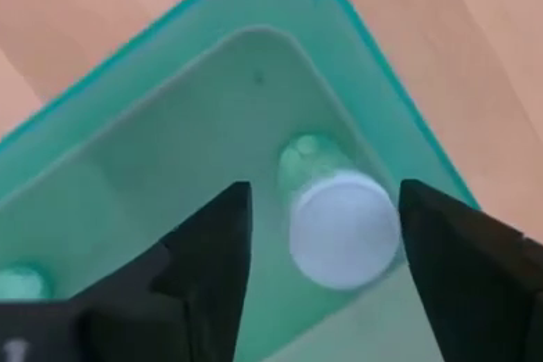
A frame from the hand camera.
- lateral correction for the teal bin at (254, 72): 2.3 centimetres left
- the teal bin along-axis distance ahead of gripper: 5.8 centimetres
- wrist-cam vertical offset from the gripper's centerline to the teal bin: 1.8 centimetres up
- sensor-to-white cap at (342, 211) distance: 9.8 centimetres
